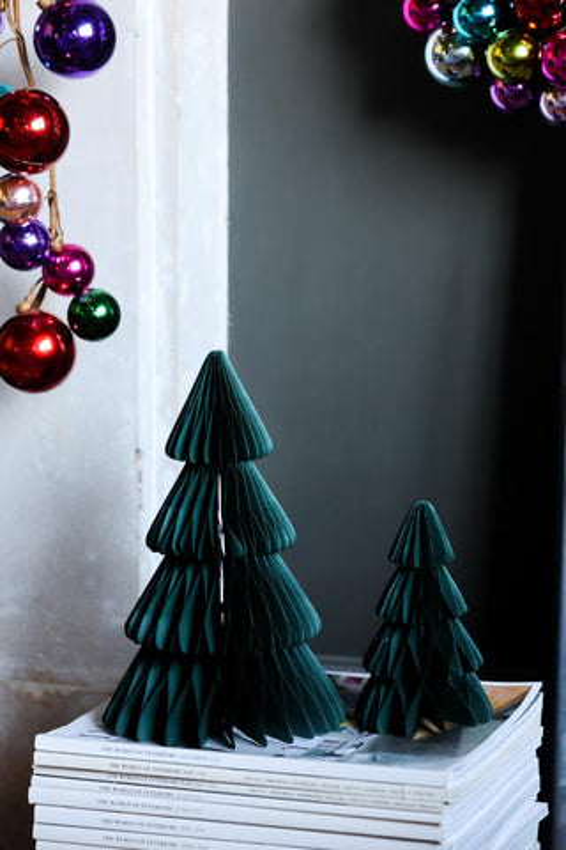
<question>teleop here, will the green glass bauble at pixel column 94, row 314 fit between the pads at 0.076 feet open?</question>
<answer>No</answer>
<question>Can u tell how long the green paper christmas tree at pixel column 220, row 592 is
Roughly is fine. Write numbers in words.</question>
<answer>One foot</answer>
